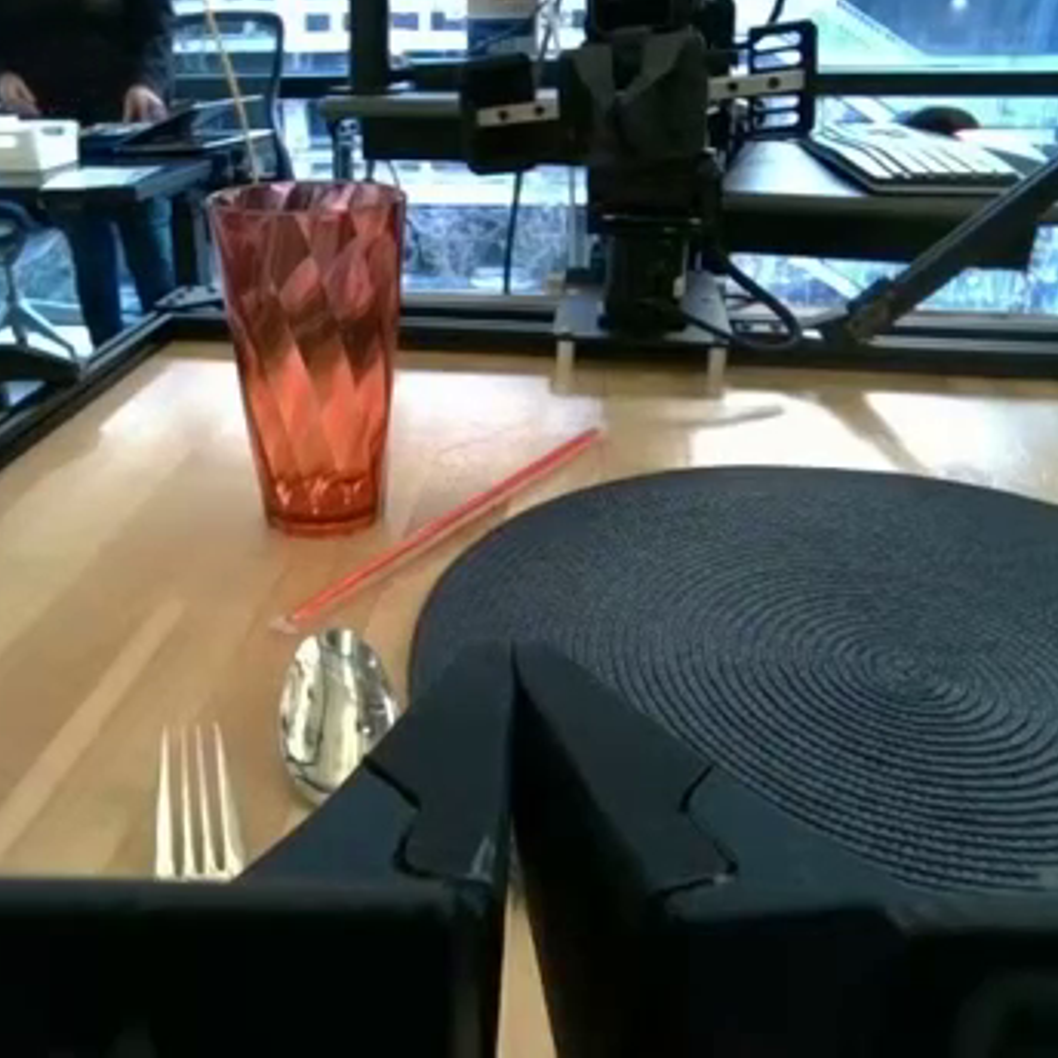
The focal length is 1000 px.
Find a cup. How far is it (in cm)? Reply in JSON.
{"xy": [309, 232], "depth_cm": 44.4}
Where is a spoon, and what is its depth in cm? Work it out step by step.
Pixel: (336, 708)
Opposite edges: (284, 756), (375, 652)
Apparent span = sqrt((375 - 284)^2 + (756 - 652)^2) = 138 px
Actual span ≈ 5.1 cm
Depth = focal length * actual span / apparent span = 1000 * 5.1 / 138 = 37.0 cm
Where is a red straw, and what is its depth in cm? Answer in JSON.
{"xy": [582, 441], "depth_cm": 62.2}
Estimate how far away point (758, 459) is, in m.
0.60
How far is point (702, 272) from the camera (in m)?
0.76
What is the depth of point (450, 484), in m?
0.57
